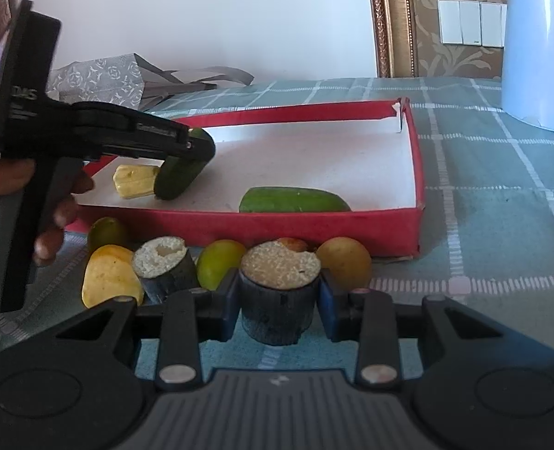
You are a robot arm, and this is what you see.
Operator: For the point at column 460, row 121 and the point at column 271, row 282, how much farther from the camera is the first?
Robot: 23.2 centimetres
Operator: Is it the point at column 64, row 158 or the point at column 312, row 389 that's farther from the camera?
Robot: the point at column 64, row 158
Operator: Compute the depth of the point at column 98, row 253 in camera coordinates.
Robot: 19.8 centimetres
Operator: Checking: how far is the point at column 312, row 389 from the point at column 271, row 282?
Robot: 6.9 centimetres
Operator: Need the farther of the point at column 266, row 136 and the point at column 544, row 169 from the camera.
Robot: the point at column 266, row 136
